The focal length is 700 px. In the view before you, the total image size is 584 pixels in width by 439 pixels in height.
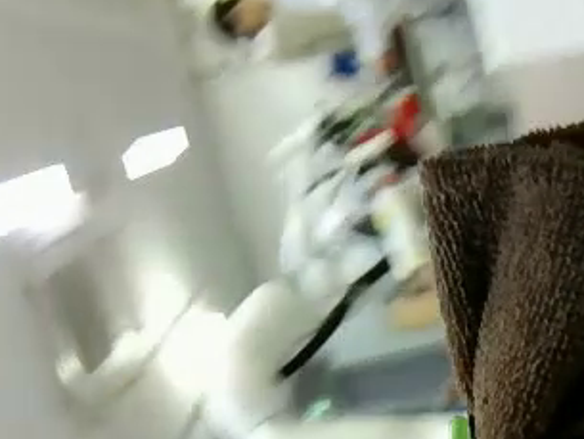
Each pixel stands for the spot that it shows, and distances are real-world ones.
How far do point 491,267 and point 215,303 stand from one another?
462.1cm

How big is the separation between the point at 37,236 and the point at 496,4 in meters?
2.617

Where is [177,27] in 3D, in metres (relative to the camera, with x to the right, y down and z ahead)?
(-0.886, -1.448, 5.135)

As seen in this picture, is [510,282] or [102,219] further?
[102,219]

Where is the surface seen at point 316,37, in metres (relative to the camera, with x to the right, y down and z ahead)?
(0.163, -1.316, 4.942)

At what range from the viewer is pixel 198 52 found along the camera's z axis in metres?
5.126

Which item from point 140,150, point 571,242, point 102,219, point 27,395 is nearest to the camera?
point 571,242

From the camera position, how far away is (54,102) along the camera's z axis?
3.248 meters

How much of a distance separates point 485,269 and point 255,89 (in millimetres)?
5141

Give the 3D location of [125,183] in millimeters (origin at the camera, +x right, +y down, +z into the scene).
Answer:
(-927, -206, 3809)

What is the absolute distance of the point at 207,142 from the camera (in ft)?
17.601

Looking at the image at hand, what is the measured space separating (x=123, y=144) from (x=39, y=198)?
1.051 metres

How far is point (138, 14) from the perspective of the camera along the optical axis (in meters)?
4.564

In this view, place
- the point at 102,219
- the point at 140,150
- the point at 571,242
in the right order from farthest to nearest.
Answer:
the point at 140,150, the point at 102,219, the point at 571,242

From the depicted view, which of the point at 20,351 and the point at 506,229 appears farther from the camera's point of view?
the point at 20,351

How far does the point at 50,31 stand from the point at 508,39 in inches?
126.85

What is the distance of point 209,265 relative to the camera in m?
4.751

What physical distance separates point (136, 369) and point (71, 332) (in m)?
0.570

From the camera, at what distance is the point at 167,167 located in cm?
450.3

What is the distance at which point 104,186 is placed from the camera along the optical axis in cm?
355.2

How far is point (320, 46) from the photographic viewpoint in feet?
16.375

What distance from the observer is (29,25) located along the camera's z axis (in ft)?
10.266

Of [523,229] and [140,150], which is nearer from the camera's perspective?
[523,229]
